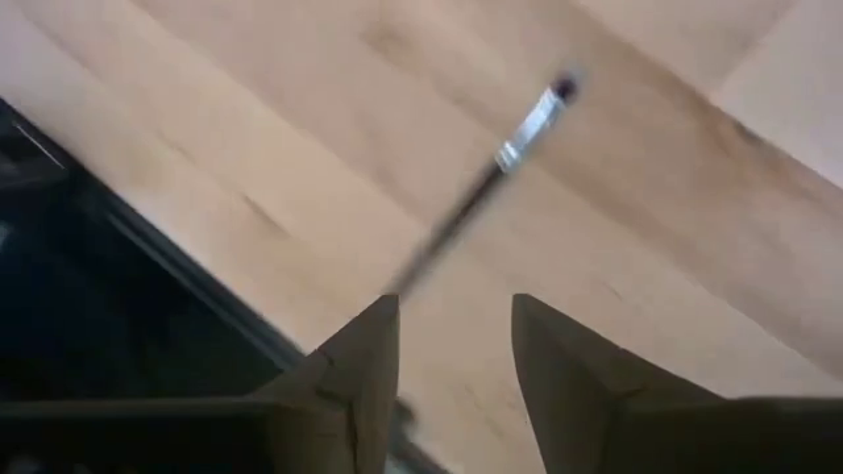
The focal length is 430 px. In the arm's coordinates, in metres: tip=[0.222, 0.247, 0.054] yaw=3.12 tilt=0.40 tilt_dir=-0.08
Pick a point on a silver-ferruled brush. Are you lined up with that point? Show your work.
Silver-ferruled brush: at (481, 186)
Going straight down, the gripper lands at: (513, 232)
Error right in the picture ≈ -0.013 m
Error up in the picture ≈ 0.017 m
Picture right, in the arm's axes = (cos(yaw), sin(yaw)) = (cos(3.12), sin(3.12)) = (-1.000, 0.022)
Picture up, in the arm's axes = (-sin(yaw), cos(yaw)) = (-0.022, -1.000)
Move = error right × picture right + error up × picture up = -0.013 × (-1.000, 0.022) + 0.017 × (-0.022, -1.000) = (0.013, -0.017) m
Goal = tip + move = (0.222, 0.247) + (0.013, -0.017) = (0.235, 0.230) m
Distance to move = √(0.013² + (-0.017)²) = 0.021 m
Lined up (within 0.02 m)? 0.021 ≥ 0.02, so no
